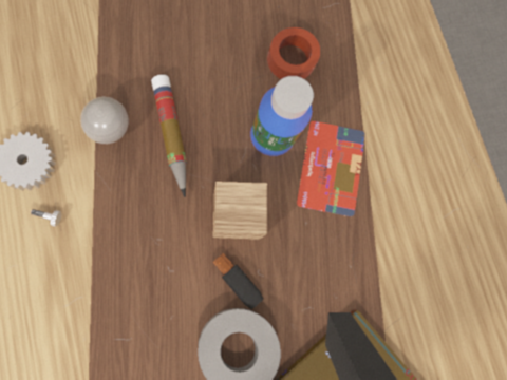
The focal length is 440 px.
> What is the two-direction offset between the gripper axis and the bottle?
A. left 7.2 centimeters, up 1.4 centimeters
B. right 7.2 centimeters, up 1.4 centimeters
B
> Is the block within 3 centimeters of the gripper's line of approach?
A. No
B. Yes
A
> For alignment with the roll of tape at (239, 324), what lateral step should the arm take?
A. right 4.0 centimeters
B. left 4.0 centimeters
A
